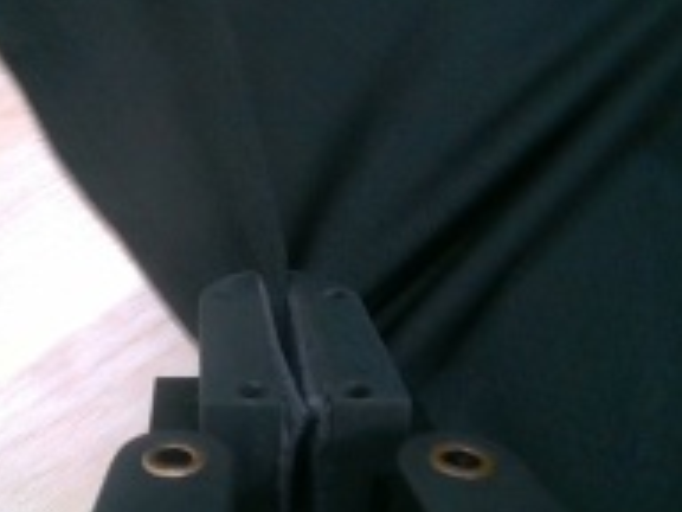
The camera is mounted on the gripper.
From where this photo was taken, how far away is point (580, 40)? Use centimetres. Looks like 15.9 centimetres.
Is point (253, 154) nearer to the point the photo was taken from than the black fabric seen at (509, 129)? Yes
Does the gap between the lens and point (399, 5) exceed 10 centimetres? Yes
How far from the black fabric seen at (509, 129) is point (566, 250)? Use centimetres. Around 2.3 centimetres.
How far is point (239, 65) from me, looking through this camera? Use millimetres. Around 127 millimetres.
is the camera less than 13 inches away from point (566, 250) Yes
